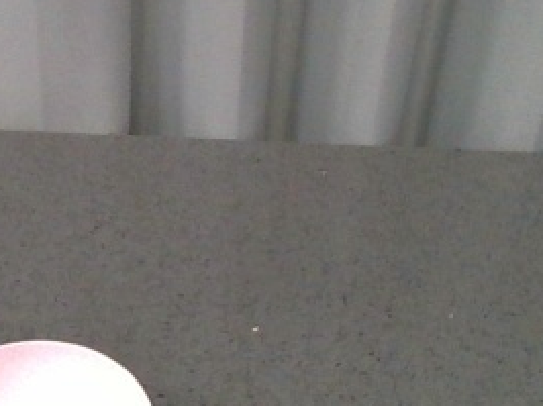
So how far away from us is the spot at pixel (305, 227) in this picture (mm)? roughly 620 mm
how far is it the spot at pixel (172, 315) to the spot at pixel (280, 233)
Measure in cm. roughly 11.9 cm
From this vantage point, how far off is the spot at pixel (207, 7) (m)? roughly 0.653 m
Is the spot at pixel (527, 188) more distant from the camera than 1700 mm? no
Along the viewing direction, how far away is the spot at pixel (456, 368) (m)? roughly 0.518 m
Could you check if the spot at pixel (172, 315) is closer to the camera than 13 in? no
